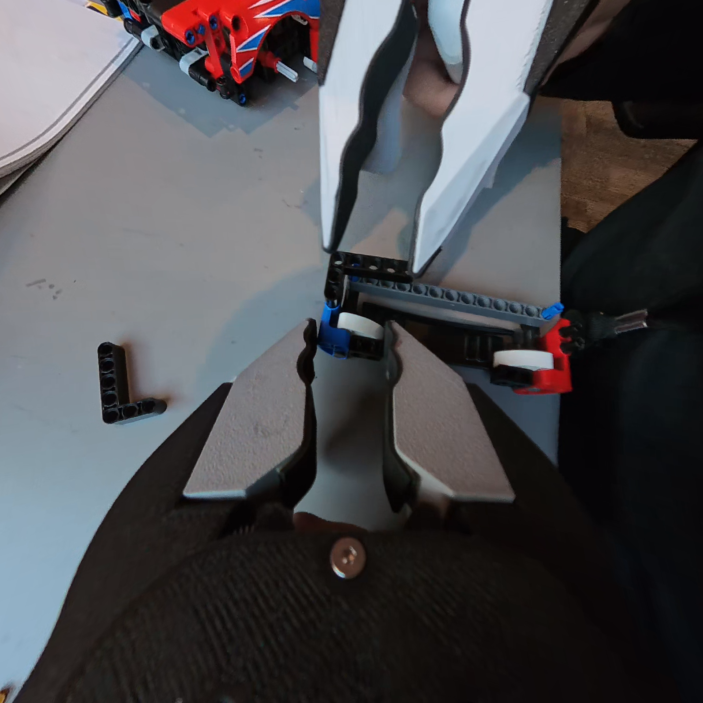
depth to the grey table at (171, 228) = 16.8 centimeters
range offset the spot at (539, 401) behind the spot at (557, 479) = 9.1 centimeters
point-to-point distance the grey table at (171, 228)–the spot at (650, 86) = 32.1 centimeters
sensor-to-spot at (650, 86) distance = 19.6 centimeters
